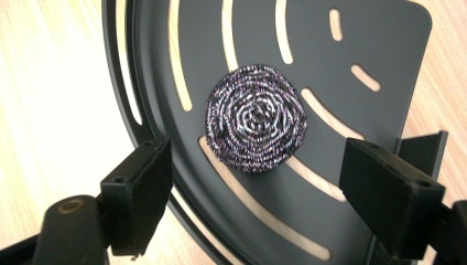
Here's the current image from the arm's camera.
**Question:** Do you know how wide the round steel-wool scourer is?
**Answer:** 5.7 cm

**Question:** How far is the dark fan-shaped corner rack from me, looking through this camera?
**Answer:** 17.6 cm

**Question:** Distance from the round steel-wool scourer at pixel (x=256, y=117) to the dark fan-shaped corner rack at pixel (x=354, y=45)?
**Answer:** 10.4 cm

